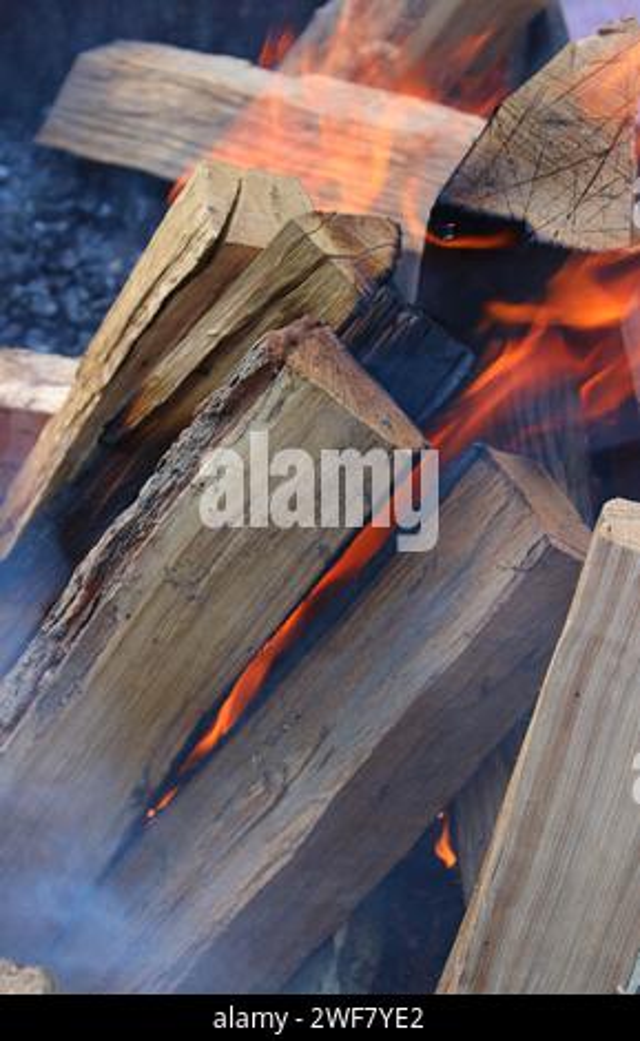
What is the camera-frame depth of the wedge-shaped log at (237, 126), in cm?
278.0
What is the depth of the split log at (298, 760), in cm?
227.2
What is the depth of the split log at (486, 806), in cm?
230.1
